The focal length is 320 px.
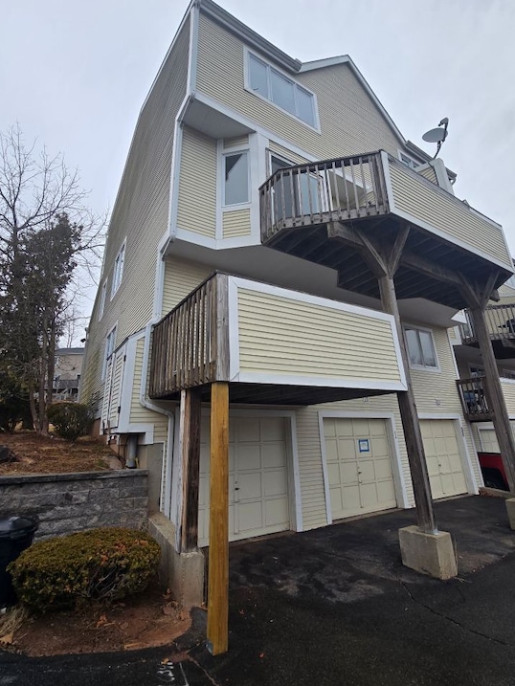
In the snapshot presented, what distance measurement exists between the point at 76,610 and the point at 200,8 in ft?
41.9

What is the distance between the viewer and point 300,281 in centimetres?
864

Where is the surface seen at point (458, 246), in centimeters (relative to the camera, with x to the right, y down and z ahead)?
(457, -224, 735)

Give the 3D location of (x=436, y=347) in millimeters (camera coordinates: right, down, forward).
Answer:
(6654, 123, 12246)

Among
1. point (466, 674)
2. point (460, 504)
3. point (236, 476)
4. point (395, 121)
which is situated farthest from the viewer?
point (395, 121)

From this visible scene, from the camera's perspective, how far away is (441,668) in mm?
3212

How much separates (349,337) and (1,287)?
10552 millimetres

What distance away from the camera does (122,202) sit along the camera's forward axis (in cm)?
1383

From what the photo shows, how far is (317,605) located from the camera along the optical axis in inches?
173

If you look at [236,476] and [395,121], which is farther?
[395,121]

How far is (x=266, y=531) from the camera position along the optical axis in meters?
7.19

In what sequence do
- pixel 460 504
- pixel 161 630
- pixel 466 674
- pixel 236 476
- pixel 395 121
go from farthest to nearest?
pixel 395 121 → pixel 460 504 → pixel 236 476 → pixel 161 630 → pixel 466 674

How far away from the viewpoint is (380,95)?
1334cm

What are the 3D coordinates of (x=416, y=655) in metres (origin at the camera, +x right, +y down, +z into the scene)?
(1.55, 3.04, 3.39)

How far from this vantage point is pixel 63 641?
3425 mm

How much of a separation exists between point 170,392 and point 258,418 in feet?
9.69

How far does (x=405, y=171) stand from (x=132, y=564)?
8160mm

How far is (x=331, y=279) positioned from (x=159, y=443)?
586 centimetres

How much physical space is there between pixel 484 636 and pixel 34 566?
4.94 m

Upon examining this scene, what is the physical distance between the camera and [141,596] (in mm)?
4311

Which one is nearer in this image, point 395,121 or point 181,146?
point 181,146

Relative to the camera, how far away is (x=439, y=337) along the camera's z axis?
12.5 m
